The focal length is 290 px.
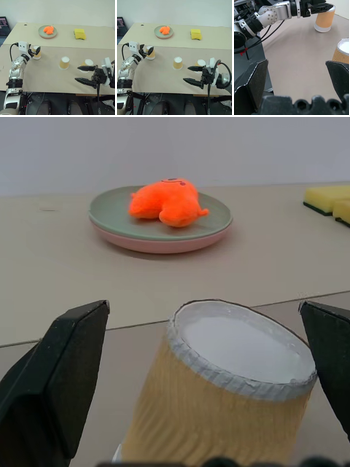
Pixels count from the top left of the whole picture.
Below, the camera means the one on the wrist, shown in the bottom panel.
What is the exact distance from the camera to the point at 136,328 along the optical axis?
233 mm

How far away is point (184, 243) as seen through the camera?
1.045ft

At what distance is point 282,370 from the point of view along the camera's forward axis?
9.0cm

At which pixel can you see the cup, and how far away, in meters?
(226,402), 0.087 meters

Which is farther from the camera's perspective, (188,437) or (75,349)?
(188,437)

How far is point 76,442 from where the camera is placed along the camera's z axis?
7.2cm

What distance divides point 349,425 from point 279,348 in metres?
0.031

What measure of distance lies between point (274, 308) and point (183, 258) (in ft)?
0.391

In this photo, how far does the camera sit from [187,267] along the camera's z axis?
319 millimetres

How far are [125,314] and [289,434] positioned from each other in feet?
0.569

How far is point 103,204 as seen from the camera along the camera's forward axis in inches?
15.63

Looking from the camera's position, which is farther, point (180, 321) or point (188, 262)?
point (188, 262)

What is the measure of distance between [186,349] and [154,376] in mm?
21

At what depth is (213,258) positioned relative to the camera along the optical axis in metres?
0.337

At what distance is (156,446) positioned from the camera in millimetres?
106

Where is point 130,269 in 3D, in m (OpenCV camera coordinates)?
(-0.048, -0.024, 0.310)

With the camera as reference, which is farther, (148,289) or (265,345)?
(148,289)

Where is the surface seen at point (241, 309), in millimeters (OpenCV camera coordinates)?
(30, 8, 128)
